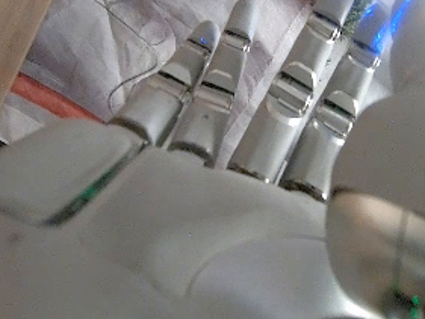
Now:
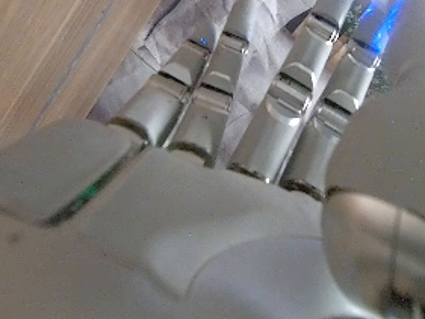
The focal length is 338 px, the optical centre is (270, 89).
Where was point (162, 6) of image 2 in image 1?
out of view
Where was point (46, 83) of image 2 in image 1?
out of view
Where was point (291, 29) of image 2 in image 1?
out of view
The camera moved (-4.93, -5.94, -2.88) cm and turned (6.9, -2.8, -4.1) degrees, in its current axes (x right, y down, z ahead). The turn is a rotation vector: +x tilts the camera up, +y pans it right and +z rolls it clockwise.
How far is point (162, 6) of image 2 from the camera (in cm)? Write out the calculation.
Same point in image 1: out of view, so can't triangulate
Depth by eye ~ 65.7 cm
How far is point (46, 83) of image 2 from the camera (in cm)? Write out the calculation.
Same point in image 1: out of view, so can't triangulate
Depth by eye ~ 37.7 cm
